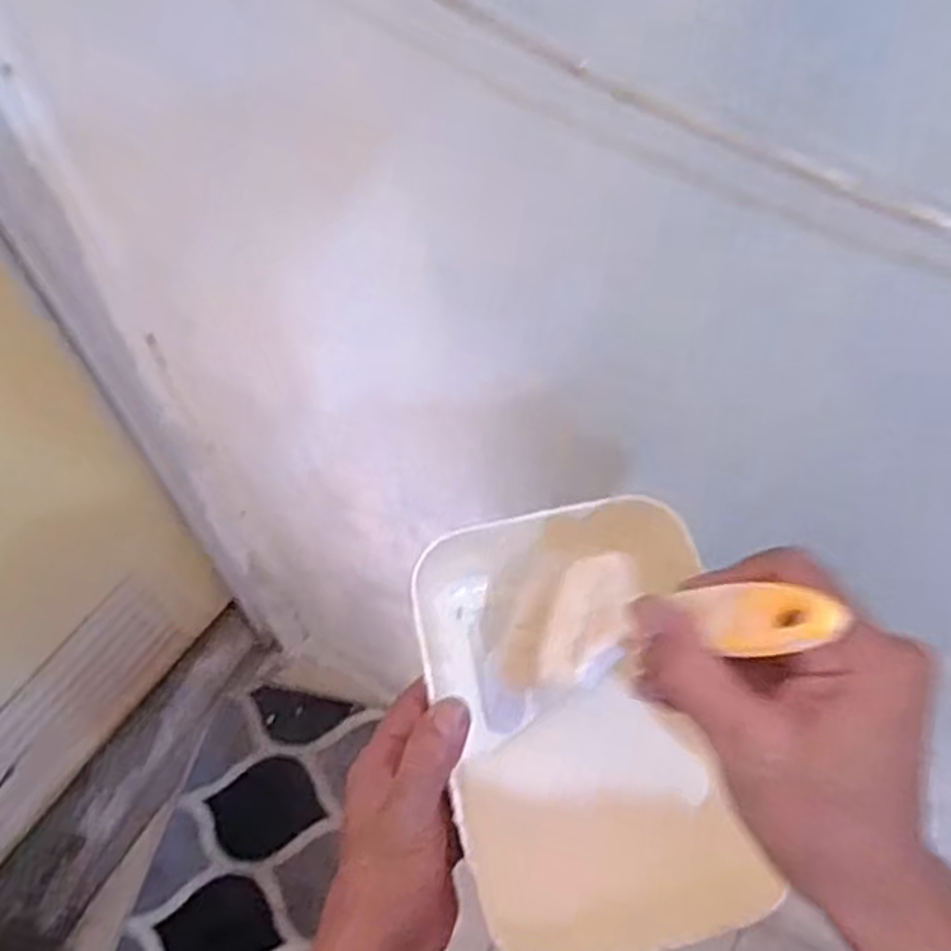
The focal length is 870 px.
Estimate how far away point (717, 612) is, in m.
0.318
